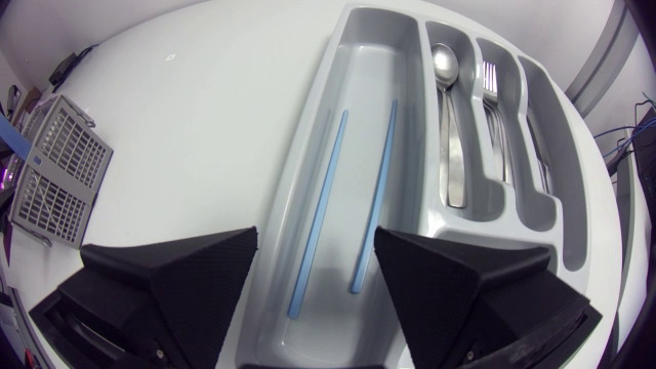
Find a spoon and give the pixel. -> column 445, row 103
